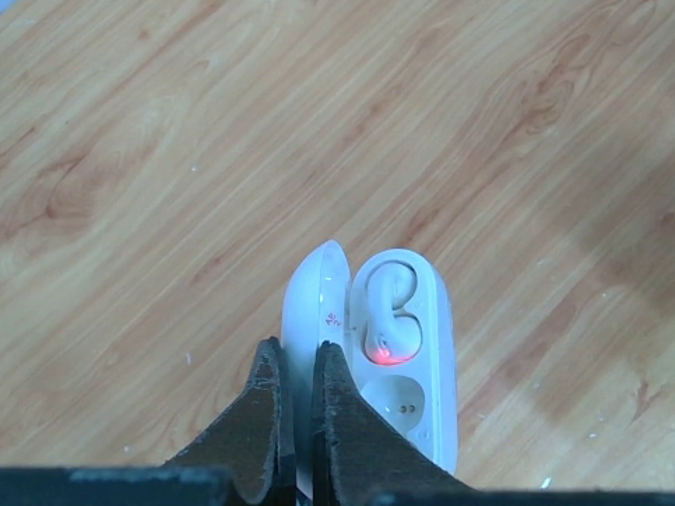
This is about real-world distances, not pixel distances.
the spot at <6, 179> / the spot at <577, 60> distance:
39.3 cm
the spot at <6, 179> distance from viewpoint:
40.6 cm
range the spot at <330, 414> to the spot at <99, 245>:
33.2 cm
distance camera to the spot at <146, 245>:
38.7 cm
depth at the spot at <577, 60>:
41.1 cm
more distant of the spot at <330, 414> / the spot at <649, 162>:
the spot at <649, 162>
